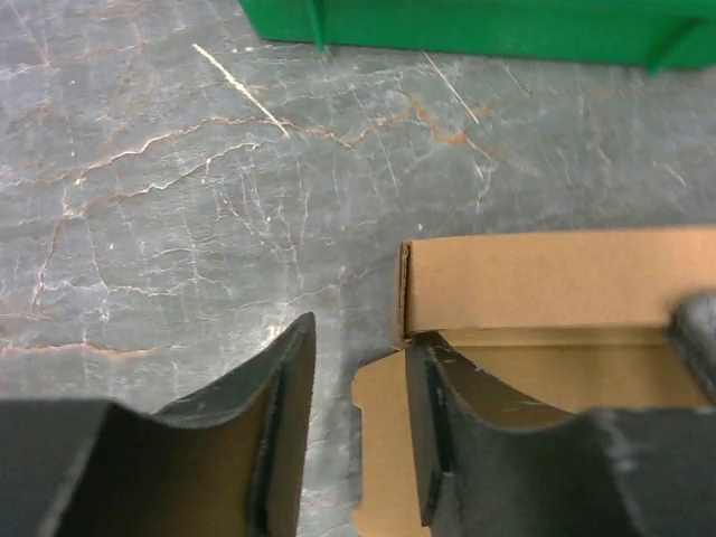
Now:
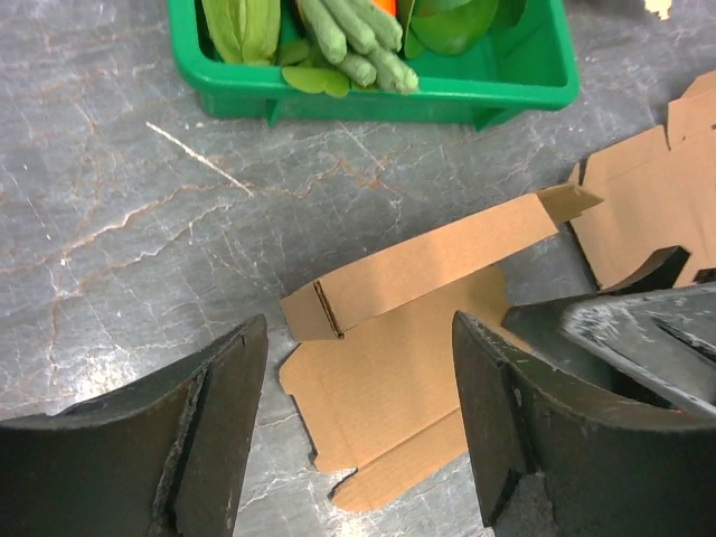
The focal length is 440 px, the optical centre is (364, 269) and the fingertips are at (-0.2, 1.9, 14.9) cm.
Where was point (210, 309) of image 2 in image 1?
[204, 262]
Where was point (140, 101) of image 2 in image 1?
[194, 20]
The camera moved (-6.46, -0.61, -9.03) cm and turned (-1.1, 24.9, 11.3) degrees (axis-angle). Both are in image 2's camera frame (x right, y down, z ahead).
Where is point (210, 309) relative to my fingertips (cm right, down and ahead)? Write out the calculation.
Same point in image 1: (204, 262)
Lens distortion: small
Without the rotation = (204, 262) rotated by (1.1, -24.9, -11.3) degrees = (-71, 315)
Shift in x = -71 - 210 = -281 px
Pixels from centre = -71 - 364 = -435 px
Depth = (focal length * move right - pixels from centre * move ahead) / shift = (440 * (-6.46) - (-435) * (-9.03)) / (-281) = (-2842.4 - 3928.05) / (-281) = -6770.45 / (-281) = 24.1 cm
Right of the camera = (x - centre x) * depth / focal length = (210 - 364) * 24.1 / 440 = -8.4 cm
Down from the camera = (y - centre y) * depth / focal length = (309 - 269) * 24.1 / 440 = 2.2 cm
From the fingertips = (right, down, depth) - fingertips = (-8.4, 2.2, 24.1) - (-0.2, 1.9, 14.9) = (-8.2, 0.3, 9.2) cm
Would the fingertips close on that exact spot? no
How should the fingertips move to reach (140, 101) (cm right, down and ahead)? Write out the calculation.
Same point in image 1: (194, 20)
Lens distortion: small
Without the rotation = (194, 20) rotated by (1.1, -24.9, -11.3) degrees = (-173, -13)
Shift in x = -173 - 140 = -313 px
Pixels from centre = -173 - 364 = -537 px
Depth = (focal length * move right - pixels from centre * move ahead) / shift = (440 * (-6.46) - (-537) * (-9.03)) / (-313) = (-2842.4 - 4849.11) / (-313) = -7691.51 / (-313) = 24.6 cm
Right of the camera ~ -12.7 cm
Down from the camera ~ -9.5 cm
From the fingertips = (right, down, depth) - fingertips = (-12.7, -9.5, 24.6) - (-0.2, 1.9, 14.9) = (-12.5, -11.4, 9.7) cm
Would the fingertips close on that exact spot? no
